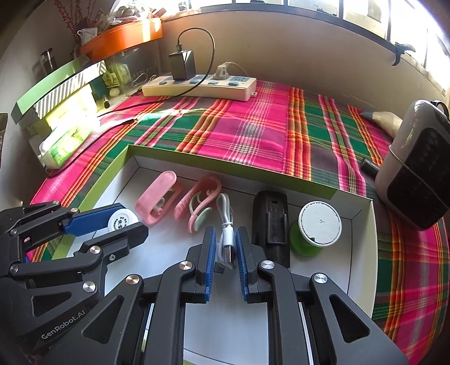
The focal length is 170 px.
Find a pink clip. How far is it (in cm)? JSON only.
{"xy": [157, 200], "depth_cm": 13.0}
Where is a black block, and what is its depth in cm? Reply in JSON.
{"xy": [272, 225], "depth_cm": 11.4}
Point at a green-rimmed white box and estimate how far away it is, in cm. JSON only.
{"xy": [362, 212], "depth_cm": 11.3}
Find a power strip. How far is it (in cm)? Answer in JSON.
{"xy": [202, 87], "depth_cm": 28.2}
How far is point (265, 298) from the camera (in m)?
0.066
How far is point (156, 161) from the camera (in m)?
0.166
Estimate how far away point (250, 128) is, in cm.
21.6
